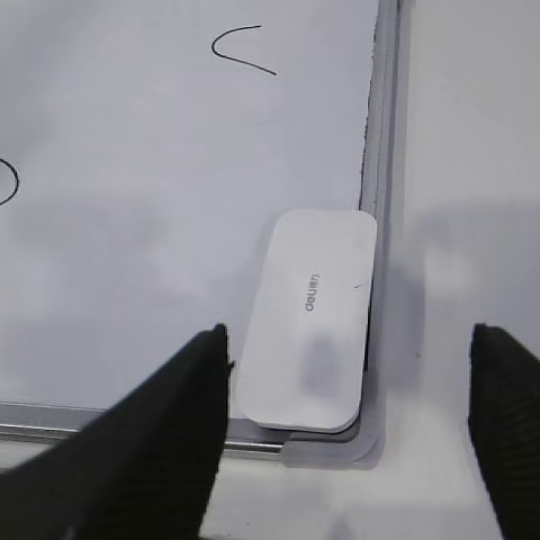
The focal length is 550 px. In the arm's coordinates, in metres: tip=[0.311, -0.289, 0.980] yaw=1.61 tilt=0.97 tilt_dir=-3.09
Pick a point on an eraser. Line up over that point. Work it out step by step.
Eraser: at (308, 334)
Going straight down, the gripper lands at: (350, 489)
Error right in the picture ≈ -0.020 m
Error up in the picture ≈ 0.070 m
Picture right, in the arm's axes = (cos(yaw), sin(yaw)) = (cos(1.61), sin(1.61)) = (-0.039, 0.999)
Picture up, in the arm's axes = (-sin(yaw), cos(yaw)) = (-0.999, -0.039)
Move = error right · picture right + error up · picture up = -0.020 · (-0.039, 0.999) + 0.070 · (-0.999, -0.039) = (-0.069, -0.023) m
Goal = tip + move = (0.311, -0.289) + (-0.069, -0.023) = (0.242, -0.312) m
Length of the move = √((-0.069)² + (-0.023)²) = 0.073 m
Lined up already (within 0.02 m)? 0.073 ≥ 0.02, so no
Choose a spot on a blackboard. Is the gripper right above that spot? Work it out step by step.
Blackboard: at (126, 169)
Going straight down, the gripper lands at: (350, 489)
Error right in the picture ≈ -0.153 m
Error up in the picture ≈ 0.212 m
Picture right, in the arm's axes = (cos(yaw), sin(yaw)) = (cos(1.61), sin(1.61)) = (-0.039, 0.999)
Picture up, in the arm's axes = (-sin(yaw), cos(yaw)) = (-0.999, -0.039)
Move = error right · picture right + error up · picture up = -0.153 · (-0.039, 0.999) + 0.212 · (-0.999, -0.039) = (-0.206, -0.161) m
Goal = tip + move = (0.311, -0.289) + (-0.206, -0.161) = (0.105, -0.450) m
Length of the move = √((-0.206)² + (-0.161)²) = 0.261 m
Lined up (within 0.02 m)? 0.261 ≥ 0.02, so no
